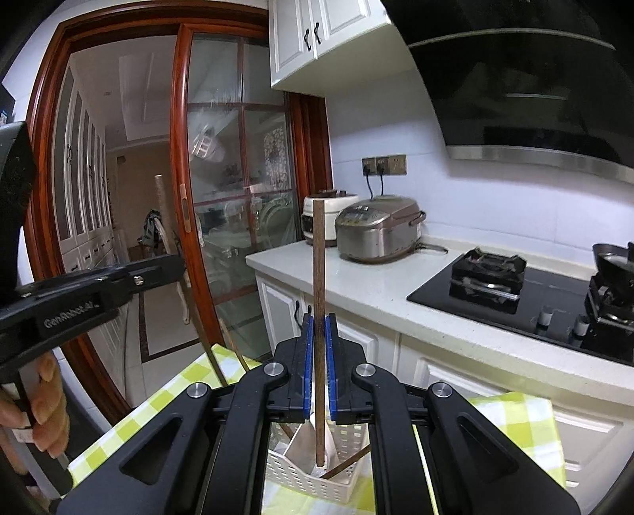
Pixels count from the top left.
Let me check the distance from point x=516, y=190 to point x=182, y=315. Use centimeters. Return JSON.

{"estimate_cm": 280.0}

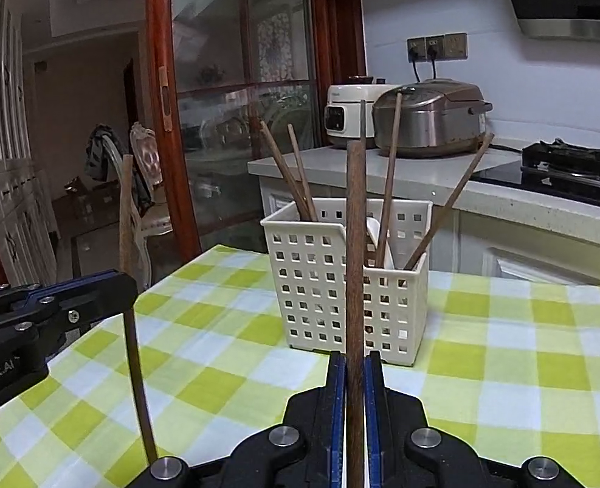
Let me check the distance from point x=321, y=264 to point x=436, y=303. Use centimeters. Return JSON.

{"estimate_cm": 19.2}

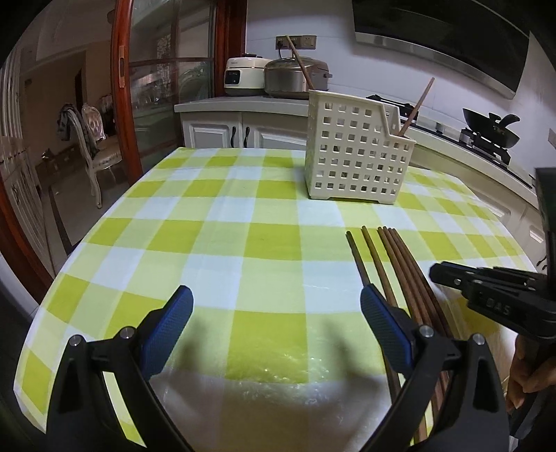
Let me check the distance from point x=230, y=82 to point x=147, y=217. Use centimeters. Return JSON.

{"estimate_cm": 98.5}

